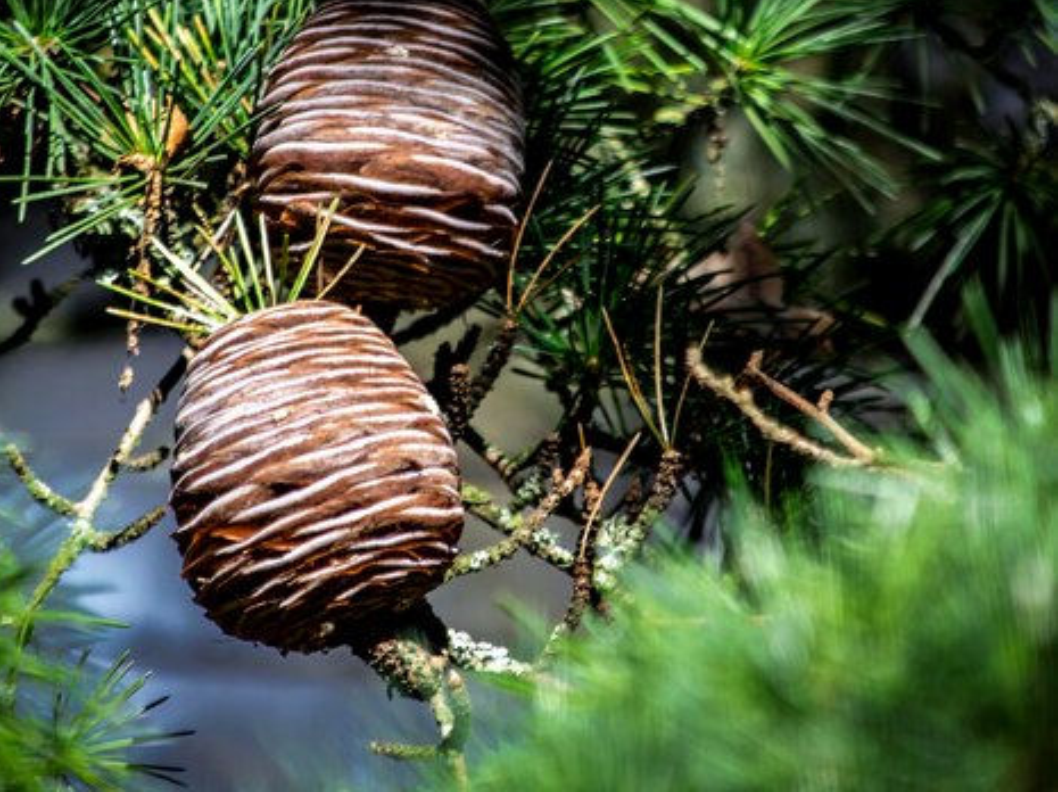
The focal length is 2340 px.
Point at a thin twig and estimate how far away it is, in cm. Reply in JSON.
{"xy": [96, 499], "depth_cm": 53.8}
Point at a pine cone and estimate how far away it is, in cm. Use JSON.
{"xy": [312, 479], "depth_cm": 47.6}
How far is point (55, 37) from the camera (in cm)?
53.8
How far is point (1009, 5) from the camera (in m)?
0.665
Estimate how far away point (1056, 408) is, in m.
0.386
